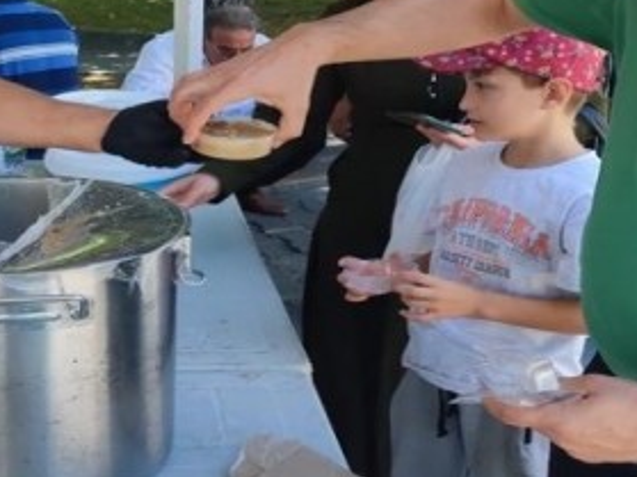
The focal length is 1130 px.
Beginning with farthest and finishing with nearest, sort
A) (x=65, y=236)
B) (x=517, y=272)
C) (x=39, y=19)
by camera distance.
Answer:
(x=39, y=19)
(x=517, y=272)
(x=65, y=236)

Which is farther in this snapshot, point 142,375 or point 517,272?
point 517,272

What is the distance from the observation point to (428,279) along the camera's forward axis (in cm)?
211

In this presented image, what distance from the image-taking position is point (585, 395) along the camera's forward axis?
1354 millimetres

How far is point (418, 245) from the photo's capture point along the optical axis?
8.53 ft

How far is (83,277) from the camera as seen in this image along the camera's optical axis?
1.32 meters

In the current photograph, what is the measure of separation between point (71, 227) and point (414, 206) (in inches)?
43.2

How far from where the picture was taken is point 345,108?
3.06 m

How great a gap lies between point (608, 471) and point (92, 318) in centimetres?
86

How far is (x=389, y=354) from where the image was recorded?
2.86 metres

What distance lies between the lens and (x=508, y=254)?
235 cm

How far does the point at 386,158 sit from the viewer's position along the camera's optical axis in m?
2.79

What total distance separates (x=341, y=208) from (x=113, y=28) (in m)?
10.5

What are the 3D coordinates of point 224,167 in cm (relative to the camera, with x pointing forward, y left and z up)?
(262, 22, 17)

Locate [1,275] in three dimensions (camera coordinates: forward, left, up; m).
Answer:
(1.27, 0.37, -0.04)

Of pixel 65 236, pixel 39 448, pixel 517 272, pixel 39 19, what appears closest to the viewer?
pixel 39 448

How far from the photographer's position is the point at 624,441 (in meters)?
1.35

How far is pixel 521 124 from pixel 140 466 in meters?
1.17

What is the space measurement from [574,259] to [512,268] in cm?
13

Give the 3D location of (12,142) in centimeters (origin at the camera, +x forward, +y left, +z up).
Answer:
(201, 56, 18)

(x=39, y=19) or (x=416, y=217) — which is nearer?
(x=416, y=217)

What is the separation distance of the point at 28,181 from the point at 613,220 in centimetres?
89

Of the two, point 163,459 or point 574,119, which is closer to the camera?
point 163,459
